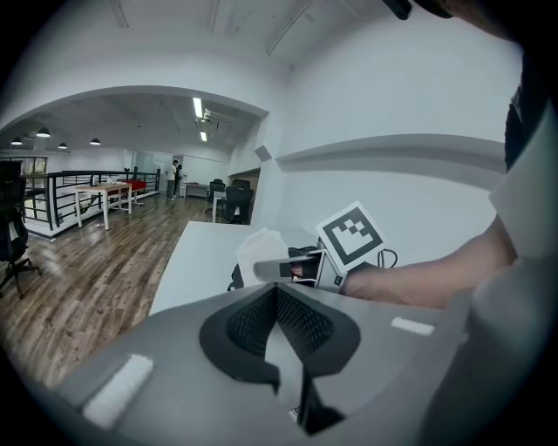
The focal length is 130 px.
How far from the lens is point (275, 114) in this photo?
148.8 cm

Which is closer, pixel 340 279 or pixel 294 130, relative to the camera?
pixel 340 279

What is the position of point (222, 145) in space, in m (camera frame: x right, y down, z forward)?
(-2.270, -3.348, 5.106)

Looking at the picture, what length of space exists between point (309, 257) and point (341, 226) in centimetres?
5.5

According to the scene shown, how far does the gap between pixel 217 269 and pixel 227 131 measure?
5699 mm

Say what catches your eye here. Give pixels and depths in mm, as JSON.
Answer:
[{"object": "cloth", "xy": [258, 247], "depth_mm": 224}]

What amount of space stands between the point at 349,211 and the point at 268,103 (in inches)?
80.66

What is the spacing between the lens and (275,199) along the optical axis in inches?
69.91

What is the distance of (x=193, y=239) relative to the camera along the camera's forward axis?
1.996ft

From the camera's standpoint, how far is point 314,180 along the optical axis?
1.195 metres

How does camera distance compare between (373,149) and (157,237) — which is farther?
(157,237)

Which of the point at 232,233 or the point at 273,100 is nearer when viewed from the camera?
the point at 232,233

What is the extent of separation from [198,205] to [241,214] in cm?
320.0

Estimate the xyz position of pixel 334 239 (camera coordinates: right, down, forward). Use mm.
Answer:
(69, 20, 144)

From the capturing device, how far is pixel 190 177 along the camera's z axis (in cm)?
490.8

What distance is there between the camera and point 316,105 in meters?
0.957

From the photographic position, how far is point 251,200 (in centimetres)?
252.4

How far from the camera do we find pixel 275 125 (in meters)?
1.518
